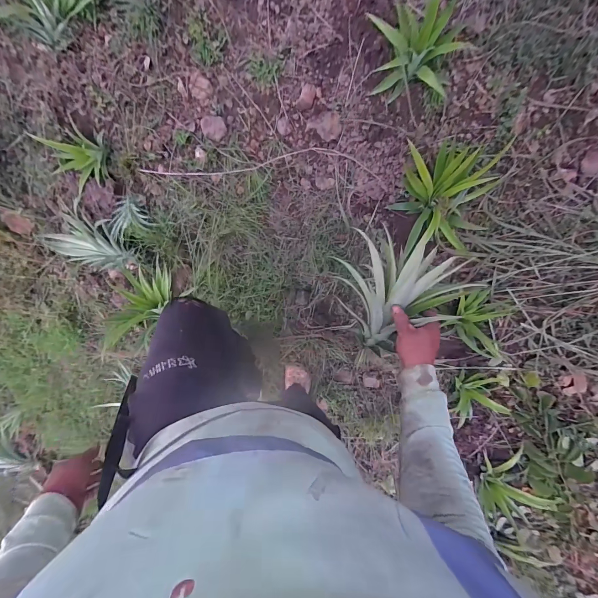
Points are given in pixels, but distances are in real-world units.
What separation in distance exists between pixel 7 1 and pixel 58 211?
0.65 meters

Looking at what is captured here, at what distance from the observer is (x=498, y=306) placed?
100.0cm

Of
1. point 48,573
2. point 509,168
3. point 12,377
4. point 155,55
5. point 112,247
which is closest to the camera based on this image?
point 48,573

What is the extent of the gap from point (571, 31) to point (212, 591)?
129.3cm

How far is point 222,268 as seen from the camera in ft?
3.80

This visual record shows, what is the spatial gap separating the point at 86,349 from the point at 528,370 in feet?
5.85

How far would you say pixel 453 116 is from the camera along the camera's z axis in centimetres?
90.5

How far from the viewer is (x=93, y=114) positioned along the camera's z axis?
108.6cm

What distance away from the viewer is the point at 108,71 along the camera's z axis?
1026 millimetres

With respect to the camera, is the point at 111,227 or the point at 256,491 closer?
the point at 256,491

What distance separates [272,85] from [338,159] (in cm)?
31.1

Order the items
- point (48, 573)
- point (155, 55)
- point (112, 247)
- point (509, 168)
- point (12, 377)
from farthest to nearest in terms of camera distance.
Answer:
point (12, 377) > point (112, 247) > point (155, 55) > point (509, 168) > point (48, 573)

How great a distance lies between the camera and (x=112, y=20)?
0.99m

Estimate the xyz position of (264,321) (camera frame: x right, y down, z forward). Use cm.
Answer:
(-13.3, 8.7, 119.2)

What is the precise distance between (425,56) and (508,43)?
0.23 meters

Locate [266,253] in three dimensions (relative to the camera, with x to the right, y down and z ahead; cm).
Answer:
(-12.1, -16.9, 114.9)

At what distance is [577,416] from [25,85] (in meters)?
2.20

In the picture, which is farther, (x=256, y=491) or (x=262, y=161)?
(x=262, y=161)

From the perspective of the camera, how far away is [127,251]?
1.18 m

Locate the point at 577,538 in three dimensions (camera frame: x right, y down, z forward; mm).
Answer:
(1029, 887, 1144)

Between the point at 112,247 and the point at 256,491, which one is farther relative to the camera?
the point at 112,247

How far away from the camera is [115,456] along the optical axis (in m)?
0.50

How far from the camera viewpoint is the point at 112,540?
0.21 m
